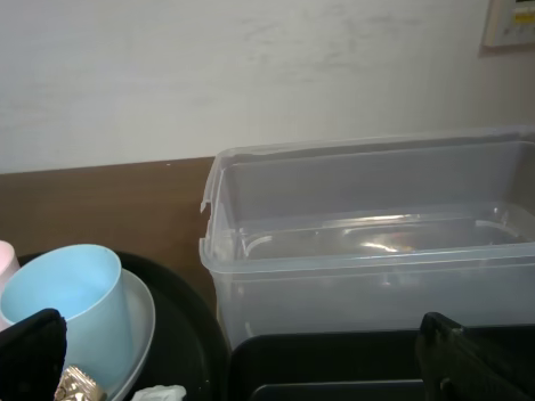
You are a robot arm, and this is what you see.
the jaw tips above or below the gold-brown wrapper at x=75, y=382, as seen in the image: above
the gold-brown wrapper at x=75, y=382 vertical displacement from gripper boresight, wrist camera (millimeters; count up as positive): -133
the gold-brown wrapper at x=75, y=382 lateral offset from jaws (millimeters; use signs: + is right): -103
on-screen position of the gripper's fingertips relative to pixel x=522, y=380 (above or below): above
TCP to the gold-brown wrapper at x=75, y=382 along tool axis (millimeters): 90
